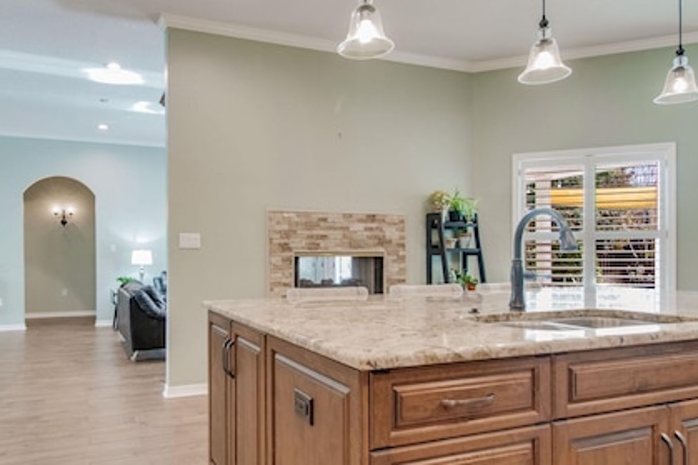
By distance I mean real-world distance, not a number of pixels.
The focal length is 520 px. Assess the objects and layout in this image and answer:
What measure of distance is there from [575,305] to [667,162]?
11.6 ft

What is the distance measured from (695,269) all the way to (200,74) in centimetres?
463

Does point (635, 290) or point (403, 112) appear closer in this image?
point (635, 290)

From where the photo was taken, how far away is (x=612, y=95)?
5237 mm

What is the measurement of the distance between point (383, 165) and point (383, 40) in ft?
8.58

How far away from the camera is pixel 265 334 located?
5.47 ft

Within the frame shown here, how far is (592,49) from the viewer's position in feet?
17.3

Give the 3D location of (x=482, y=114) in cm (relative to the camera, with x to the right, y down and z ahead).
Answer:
(134, -120, 562)

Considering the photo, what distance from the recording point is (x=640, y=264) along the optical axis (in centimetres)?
515

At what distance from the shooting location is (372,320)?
173cm

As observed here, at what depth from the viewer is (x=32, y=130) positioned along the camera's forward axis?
7457 mm

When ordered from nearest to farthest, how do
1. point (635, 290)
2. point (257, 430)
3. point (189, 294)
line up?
point (257, 430)
point (635, 290)
point (189, 294)

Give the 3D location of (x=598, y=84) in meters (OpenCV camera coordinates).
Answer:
(2.32, -1.38, 5.29)

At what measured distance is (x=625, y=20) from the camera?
4743 mm

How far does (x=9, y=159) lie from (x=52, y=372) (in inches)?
173

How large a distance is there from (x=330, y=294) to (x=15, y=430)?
2398 millimetres

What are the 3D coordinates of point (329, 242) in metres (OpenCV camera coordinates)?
(-0.20, 0.10, 4.75)

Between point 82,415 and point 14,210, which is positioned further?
point 14,210

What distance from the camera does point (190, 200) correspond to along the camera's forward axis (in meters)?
4.18

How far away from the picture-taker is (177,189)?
4.12m

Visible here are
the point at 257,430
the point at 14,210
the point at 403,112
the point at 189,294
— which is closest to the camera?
the point at 257,430

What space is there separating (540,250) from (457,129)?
4.88 feet

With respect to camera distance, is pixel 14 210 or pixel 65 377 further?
pixel 14 210
